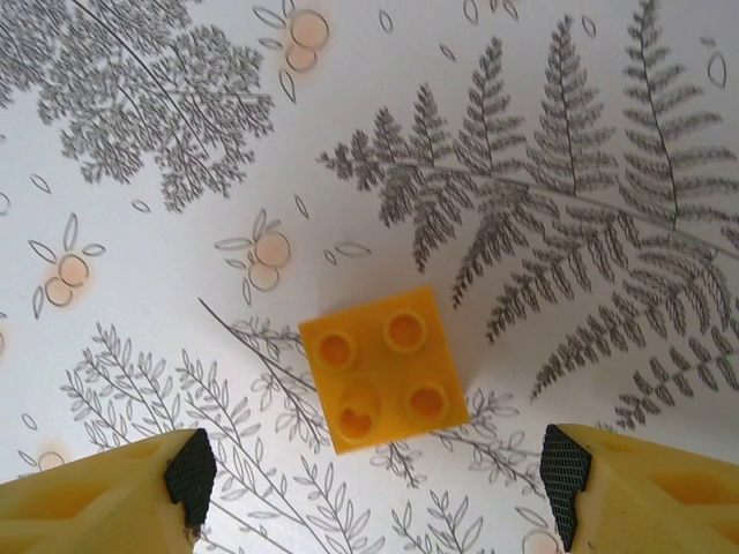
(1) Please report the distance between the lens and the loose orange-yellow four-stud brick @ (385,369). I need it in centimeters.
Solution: About 10.0cm.
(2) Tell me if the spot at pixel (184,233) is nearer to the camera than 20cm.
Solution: Yes.
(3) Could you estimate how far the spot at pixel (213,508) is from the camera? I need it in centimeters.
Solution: About 12.7cm.
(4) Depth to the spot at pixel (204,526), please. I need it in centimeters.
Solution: About 12.8cm.
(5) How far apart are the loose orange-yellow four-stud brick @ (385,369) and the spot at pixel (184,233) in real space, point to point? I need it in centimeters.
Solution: About 7.0cm.
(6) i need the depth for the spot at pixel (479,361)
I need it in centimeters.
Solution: About 11.7cm.
